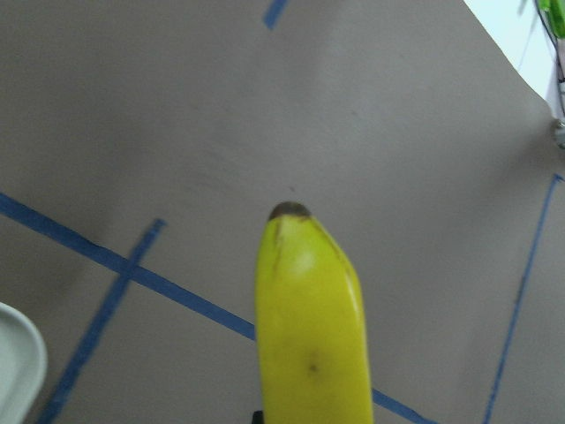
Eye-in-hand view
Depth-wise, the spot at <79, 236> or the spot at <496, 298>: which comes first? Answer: spot at <79, 236>
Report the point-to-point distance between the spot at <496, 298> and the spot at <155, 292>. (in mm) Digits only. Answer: 371
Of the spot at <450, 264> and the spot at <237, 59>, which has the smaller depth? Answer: spot at <237, 59>
